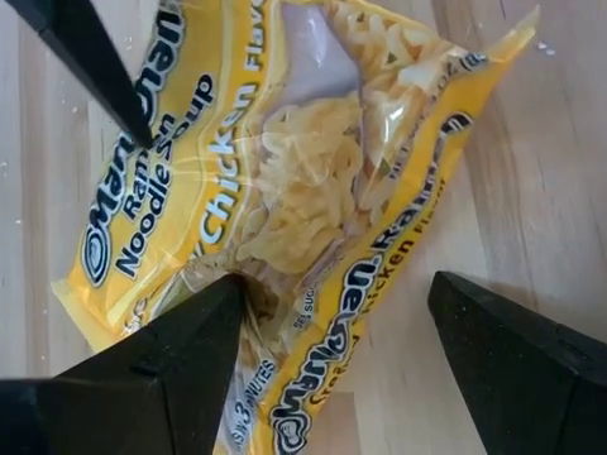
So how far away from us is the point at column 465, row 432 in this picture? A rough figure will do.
About 9 cm.
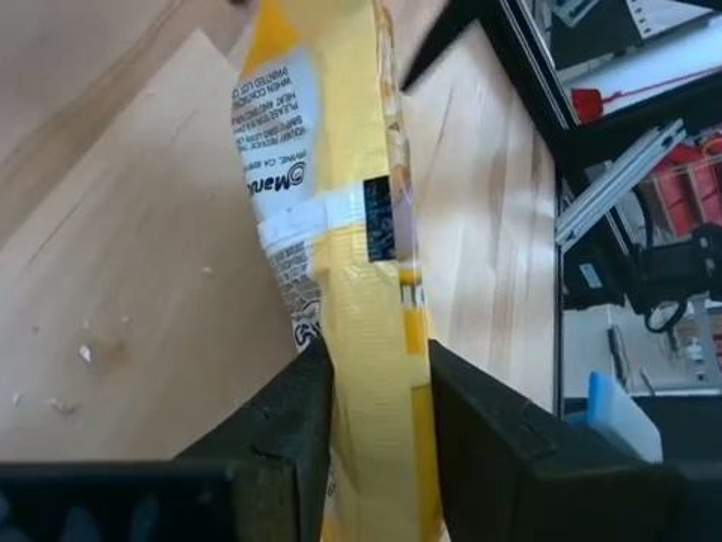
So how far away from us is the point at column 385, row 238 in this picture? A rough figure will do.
About 9 cm.
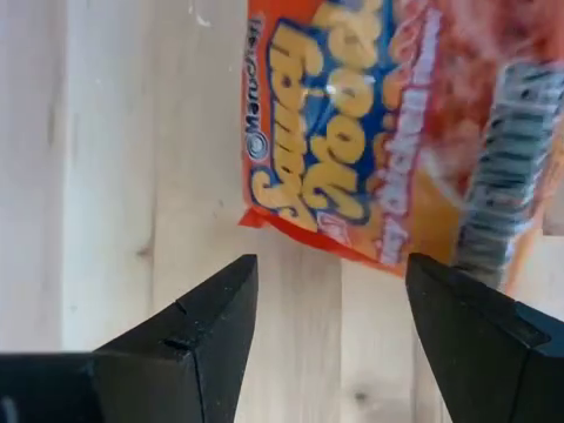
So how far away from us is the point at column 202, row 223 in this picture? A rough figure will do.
About 18 cm.
